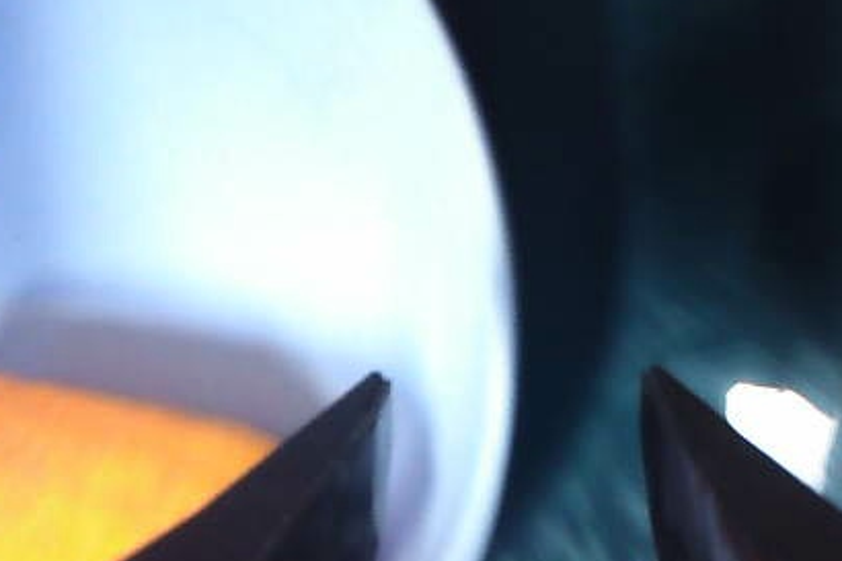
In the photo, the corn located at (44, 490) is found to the left of the gripper.
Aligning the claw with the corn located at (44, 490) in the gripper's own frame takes 9 centimetres to the left and 5 centimetres down.
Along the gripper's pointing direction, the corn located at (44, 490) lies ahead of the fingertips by 4 centimetres.
